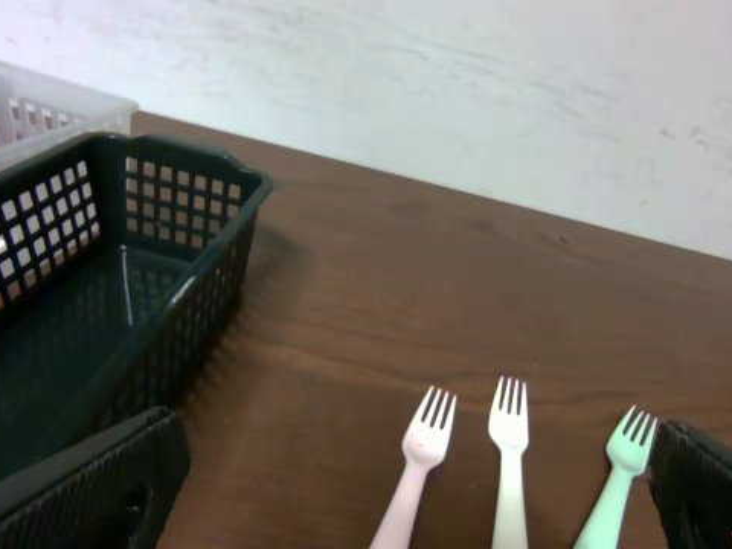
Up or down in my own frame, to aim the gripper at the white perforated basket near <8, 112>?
It's up in the gripper's frame.
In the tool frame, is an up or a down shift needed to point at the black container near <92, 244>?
It's down in the gripper's frame.
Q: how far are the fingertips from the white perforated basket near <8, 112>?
Close to 0.441 meters.
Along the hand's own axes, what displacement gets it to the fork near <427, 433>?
The gripper should go 0.007 meters right, 0.138 meters down and 0.156 meters forward.
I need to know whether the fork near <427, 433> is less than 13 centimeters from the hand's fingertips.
no
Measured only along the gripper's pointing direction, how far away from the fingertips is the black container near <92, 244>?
Around 0.243 meters to go.
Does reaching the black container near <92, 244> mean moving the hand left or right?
left
